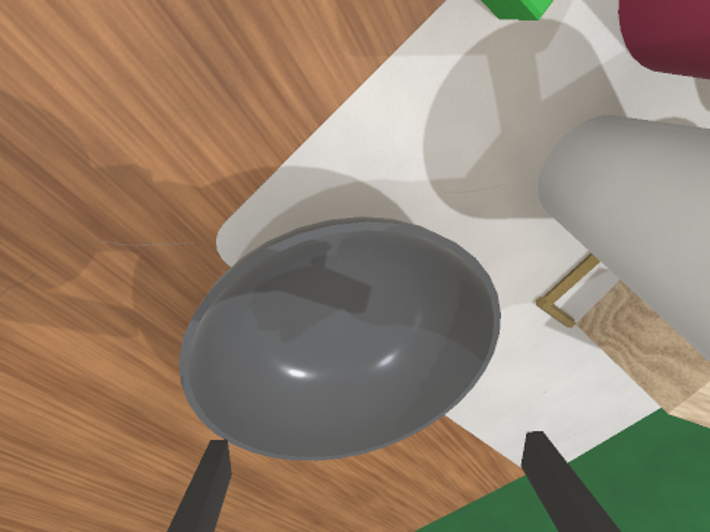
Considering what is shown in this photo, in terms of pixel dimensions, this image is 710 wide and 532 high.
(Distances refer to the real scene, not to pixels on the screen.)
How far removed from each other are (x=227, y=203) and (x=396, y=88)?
0.243 feet

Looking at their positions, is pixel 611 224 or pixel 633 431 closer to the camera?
pixel 611 224

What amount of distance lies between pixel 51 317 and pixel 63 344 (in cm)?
1.4

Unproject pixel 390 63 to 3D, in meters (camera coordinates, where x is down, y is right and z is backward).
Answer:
(-0.068, 0.012, -0.131)

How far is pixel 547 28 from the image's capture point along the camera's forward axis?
0.136 metres

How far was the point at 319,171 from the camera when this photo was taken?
0.479 ft

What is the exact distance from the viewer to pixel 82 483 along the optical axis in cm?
21.2

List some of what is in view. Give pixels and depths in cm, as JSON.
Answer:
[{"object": "block", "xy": [656, 357], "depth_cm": 18.9}, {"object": "bowl", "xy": [339, 339], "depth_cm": 18.9}, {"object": "cup", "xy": [649, 215], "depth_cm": 11.6}, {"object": "hex key", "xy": [561, 287], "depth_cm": 20.3}]

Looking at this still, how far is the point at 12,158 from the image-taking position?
0.400ft

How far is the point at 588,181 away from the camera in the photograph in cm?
14.1

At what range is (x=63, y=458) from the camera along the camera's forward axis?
0.650 ft

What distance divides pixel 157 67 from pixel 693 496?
28.37 inches

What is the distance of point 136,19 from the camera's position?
0.363 feet

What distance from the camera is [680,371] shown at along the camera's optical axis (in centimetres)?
17.9

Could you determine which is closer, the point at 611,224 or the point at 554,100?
the point at 611,224

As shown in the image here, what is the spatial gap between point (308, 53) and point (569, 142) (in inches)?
4.18

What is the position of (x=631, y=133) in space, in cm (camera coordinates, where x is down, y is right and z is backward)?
(-4.6, 9.6, -13.6)

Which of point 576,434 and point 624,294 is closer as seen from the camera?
point 624,294
